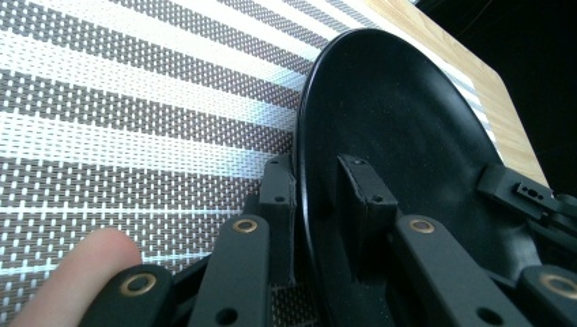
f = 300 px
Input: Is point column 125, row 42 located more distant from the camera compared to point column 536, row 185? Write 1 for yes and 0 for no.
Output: 0
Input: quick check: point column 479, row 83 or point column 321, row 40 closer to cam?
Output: Between point column 479, row 83 and point column 321, row 40, the lens is nearest to point column 321, row 40.
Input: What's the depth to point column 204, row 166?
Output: The z-distance from the camera to point column 204, row 166 is 96 mm.
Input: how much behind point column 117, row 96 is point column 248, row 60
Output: From the camera, point column 248, row 60 is more distant than point column 117, row 96 by 39 mm.
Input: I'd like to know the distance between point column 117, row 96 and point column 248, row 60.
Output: The real-world distance between point column 117, row 96 and point column 248, row 60 is approximately 56 mm.
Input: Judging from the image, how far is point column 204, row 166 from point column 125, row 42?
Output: Measured in 3D, the distance from point column 204, row 166 to point column 125, row 42 is 46 mm.
